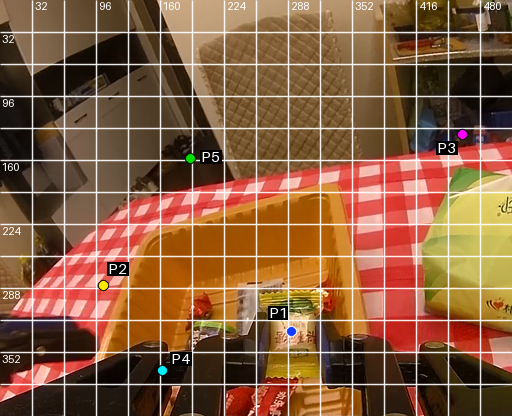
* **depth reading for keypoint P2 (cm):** 45.6
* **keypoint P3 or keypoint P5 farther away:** keypoint P5
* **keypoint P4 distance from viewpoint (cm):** 8.3
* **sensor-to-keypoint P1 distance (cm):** 12.8
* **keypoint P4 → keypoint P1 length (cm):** 6.0
